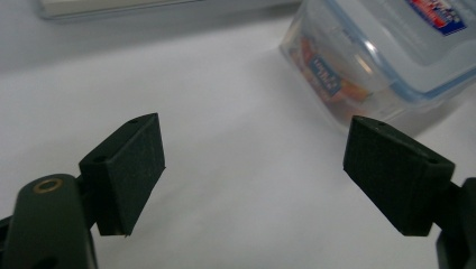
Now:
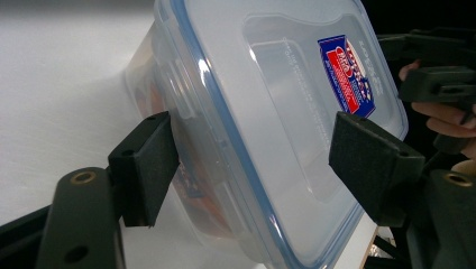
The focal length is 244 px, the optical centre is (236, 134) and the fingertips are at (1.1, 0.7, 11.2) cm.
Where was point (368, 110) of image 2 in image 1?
[457, 27]
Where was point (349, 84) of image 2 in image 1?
[433, 12]
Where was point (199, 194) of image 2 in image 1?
[338, 87]
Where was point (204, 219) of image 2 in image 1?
[342, 106]
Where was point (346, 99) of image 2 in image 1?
[431, 19]
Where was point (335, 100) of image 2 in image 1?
[420, 19]
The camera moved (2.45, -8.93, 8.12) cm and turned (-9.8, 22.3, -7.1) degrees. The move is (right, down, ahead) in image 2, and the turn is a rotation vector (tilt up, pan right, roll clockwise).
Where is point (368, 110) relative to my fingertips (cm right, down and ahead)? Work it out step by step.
Match in image 1: (457, 27)
Lens distortion: small
Corrected for the turn = (457, 27) rotated by (9.8, -22.3, 7.1) degrees = (344, 24)
Disparity in y = 24 − 110 = -86 px
Pixels from centre = 24 − 134 = -110 px
Depth = (focal length × move down − pixels from centre × move ahead) ÷ disparity = (244 × (-8.93) − (-110) × 8.12) ÷ (-86) = (-2178.92 − (-893.2)) ÷ (-86) = -1285.72 ÷ (-86) = 15.0 cm
Right of the camera = (x − centre x) × depth ÷ focal length = (368 − 236) × 15.0 ÷ 244 = 8.1 cm
Down from the camera = (y − centre y) × depth ÷ focal length = (110 − 134) × 15.0 ÷ 244 = -1.5 cm
From the fingertips = (right, down, depth) − fingertips = (8.1, -1.5, 15.0) − (1.1, 0.7, 11.2) = (7.0, -2.2, 3.8) cm
Between the fingers? no
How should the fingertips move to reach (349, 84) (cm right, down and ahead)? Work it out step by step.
Match in image 1: (433, 12)
Lens distortion: small
Corrected for the turn = (433, 12) rotated by (9.8, -22.3, 7.1) degrees = (332, 5)
Disparity in y = 5 − 84 = -79 px
Pixels from centre = 5 − 134 = -129 px
Depth = (focal length × move down − pixels from centre × move ahead) ÷ disparity = (244 × (-8.93) − (-129) × 8.12) ÷ (-79) = (-2178.92 − (-1047.48)) ÷ (-79) = -1131.44 ÷ (-79) = 14.3 cm
Right of the camera = (x − centre x) × depth ÷ focal length = (349 − 236) × 14.3 ÷ 244 = 6.6 cm
Down from the camera = (y − centre y) × depth ÷ focal length = (84 − 134) × 14.3 ÷ 244 = -2.9 cm
From the fingertips = (right, down, depth) − fingertips = (6.6, -2.9, 14.3) − (1.1, 0.7, 11.2) = (5.5, -3.6, 3.1) cm
Between the fingers? no
